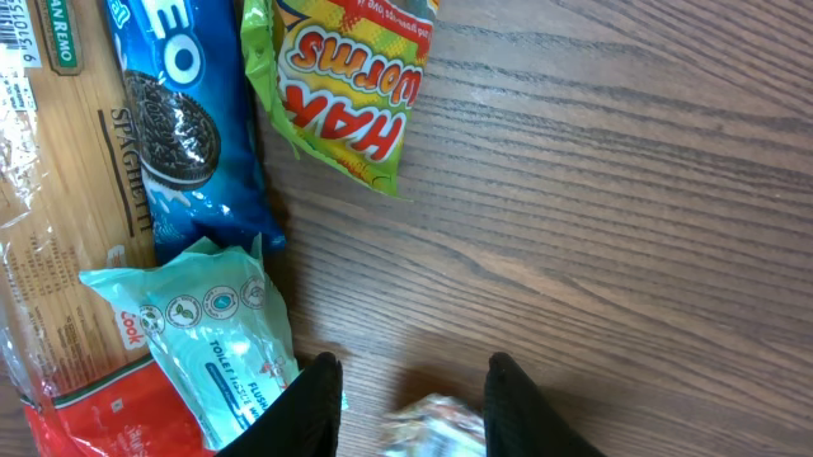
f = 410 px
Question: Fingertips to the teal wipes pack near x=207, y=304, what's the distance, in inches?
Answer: Approximately 4.5 in.

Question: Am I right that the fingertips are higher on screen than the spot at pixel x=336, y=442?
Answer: Yes.

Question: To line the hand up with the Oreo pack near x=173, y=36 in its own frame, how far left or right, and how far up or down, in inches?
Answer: Left by 3.4 in and up by 2.8 in.

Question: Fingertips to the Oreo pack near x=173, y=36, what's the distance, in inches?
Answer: Approximately 5.7 in.

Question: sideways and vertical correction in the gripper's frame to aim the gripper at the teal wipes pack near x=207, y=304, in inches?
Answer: Left by 3.3 in and down by 1.3 in.

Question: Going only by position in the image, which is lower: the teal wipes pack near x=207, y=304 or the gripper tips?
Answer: The gripper tips.

